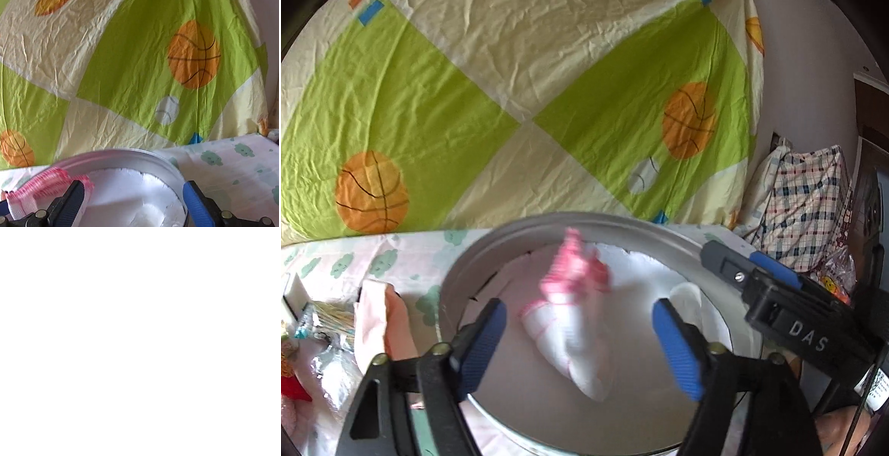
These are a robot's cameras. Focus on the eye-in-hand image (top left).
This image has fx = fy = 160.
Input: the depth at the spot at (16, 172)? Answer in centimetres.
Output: Approximately 37.2 centimetres
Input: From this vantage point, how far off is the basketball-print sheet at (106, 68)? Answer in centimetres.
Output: Approximately 32.8 centimetres
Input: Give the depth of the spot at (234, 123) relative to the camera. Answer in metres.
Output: Approximately 0.363 metres
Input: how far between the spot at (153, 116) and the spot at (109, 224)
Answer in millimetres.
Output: Approximately 250 millimetres
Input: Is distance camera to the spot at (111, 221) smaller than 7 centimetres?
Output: No
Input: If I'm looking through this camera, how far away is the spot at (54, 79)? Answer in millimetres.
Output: Approximately 314 millimetres
